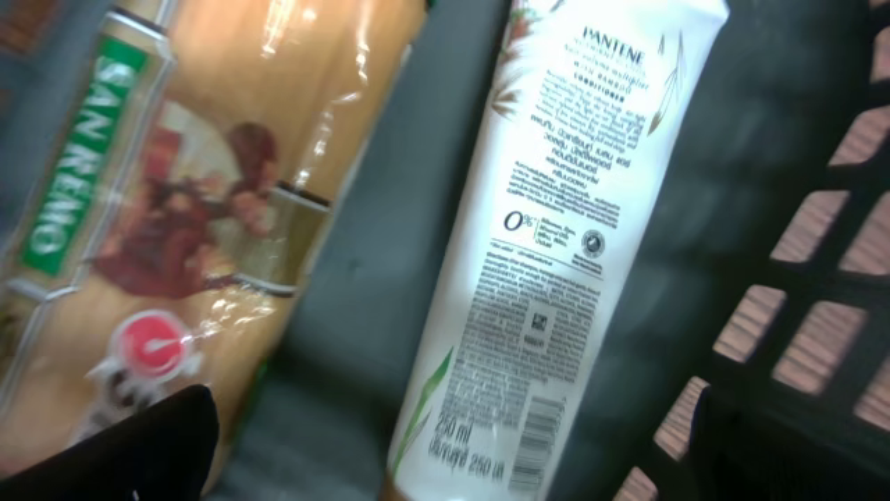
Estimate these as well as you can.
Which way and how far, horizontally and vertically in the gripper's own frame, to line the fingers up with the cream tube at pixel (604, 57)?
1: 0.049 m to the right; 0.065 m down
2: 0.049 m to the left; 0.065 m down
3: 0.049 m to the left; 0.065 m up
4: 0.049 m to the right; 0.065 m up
4: 0.049 m to the right; 0.065 m up
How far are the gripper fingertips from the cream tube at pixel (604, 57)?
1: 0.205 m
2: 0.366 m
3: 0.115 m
3: 0.115 m
